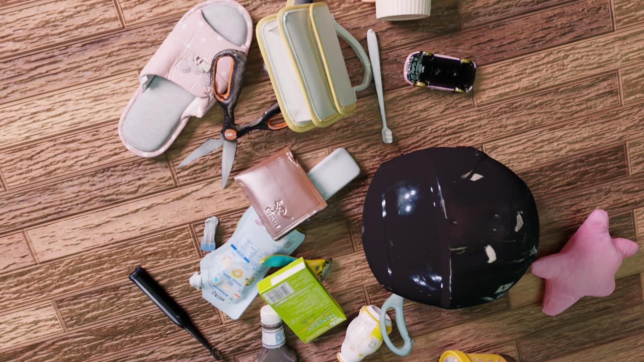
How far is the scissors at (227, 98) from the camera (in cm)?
68.0
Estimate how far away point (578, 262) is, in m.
0.76
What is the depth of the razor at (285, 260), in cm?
74.6
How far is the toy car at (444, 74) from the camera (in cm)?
72.3
